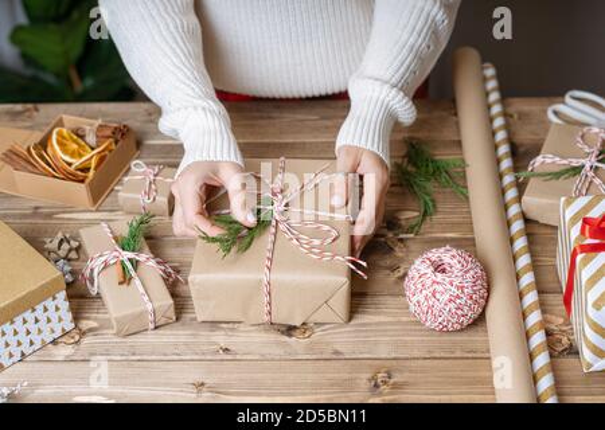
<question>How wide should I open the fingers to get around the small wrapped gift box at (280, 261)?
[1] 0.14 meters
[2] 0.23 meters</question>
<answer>2</answer>
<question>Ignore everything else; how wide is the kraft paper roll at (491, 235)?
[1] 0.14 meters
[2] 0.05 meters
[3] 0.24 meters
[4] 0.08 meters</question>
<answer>2</answer>
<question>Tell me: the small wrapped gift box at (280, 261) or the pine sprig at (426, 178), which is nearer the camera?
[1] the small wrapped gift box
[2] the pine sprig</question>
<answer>1</answer>
